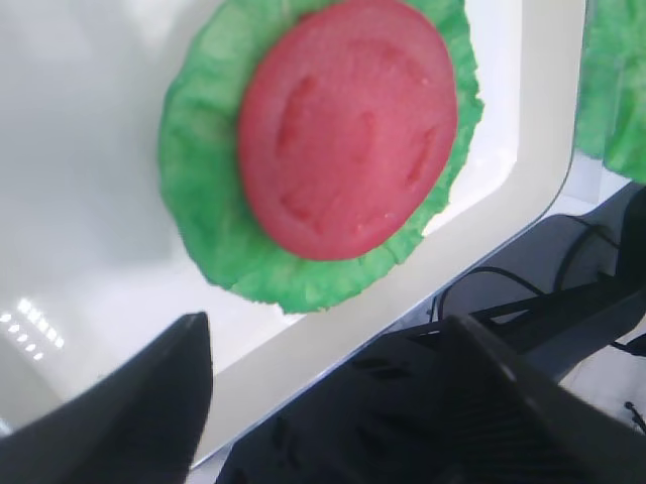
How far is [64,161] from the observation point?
13.5cm

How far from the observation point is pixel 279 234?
0.480ft

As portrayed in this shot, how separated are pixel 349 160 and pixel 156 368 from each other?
0.274 feet

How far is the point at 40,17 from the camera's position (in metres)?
0.119

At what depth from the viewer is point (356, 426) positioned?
448 millimetres

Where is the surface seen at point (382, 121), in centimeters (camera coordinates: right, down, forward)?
(1.8, -3.0, 15.0)

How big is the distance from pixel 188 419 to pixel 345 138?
85 mm

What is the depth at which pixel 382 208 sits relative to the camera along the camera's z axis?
16.5cm

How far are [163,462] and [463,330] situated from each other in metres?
0.064

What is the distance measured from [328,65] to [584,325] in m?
0.420

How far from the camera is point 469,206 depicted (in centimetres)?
25.3

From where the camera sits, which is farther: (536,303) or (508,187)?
(536,303)

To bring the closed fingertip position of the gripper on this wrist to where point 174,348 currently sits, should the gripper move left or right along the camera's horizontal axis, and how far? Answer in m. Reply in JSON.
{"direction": "left", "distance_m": 0.030}

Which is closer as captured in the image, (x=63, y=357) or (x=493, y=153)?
(x=63, y=357)

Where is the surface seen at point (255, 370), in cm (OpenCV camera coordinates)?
(-2.8, 6.1, 20.0)

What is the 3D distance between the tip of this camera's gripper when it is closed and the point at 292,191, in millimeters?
43

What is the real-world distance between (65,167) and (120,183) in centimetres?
1.5

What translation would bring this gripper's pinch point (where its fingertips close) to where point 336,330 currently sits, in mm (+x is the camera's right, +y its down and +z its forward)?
(4, 20, 91)

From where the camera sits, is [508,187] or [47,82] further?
[508,187]

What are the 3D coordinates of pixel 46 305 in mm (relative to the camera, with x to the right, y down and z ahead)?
(-82, 25, 148)

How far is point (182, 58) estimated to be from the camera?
141 mm

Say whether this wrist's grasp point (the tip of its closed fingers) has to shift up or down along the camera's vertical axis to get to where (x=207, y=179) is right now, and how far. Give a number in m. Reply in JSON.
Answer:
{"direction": "up", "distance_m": 0.039}

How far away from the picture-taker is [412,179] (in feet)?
0.551

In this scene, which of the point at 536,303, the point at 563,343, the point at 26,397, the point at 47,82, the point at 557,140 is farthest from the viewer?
the point at 536,303

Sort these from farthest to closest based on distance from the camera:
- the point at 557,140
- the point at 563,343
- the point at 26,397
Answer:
1. the point at 563,343
2. the point at 557,140
3. the point at 26,397

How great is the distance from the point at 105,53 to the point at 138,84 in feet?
0.036

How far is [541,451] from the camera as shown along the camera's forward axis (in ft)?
0.232
